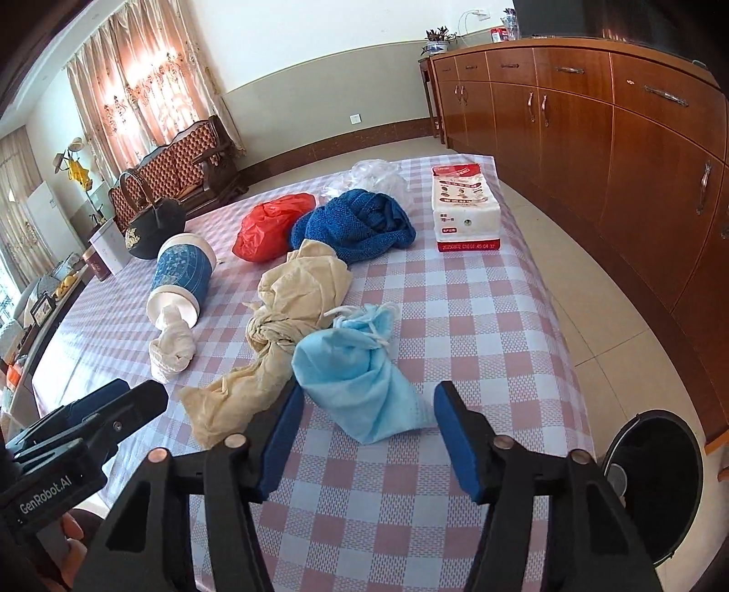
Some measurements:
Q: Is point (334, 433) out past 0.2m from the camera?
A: No
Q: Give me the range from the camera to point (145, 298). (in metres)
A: 0.323m
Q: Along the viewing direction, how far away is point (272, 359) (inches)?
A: 5.5in
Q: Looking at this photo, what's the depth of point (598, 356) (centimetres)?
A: 53.8cm
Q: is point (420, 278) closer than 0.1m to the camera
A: No
